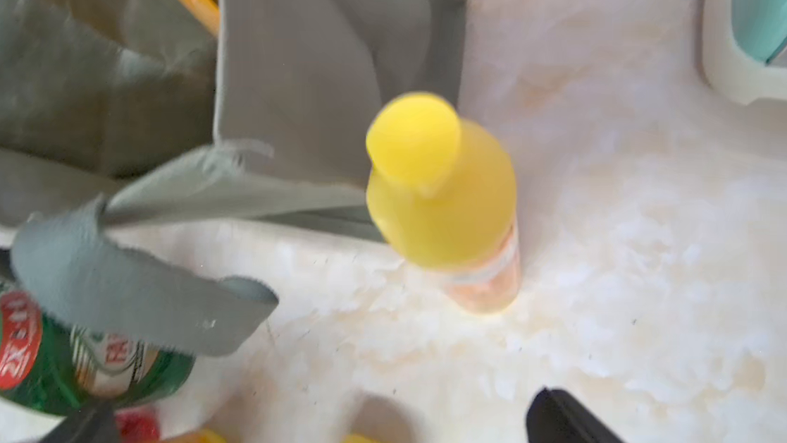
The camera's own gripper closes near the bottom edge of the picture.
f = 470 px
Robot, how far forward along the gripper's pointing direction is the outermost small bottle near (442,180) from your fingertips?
5.9 centimeters
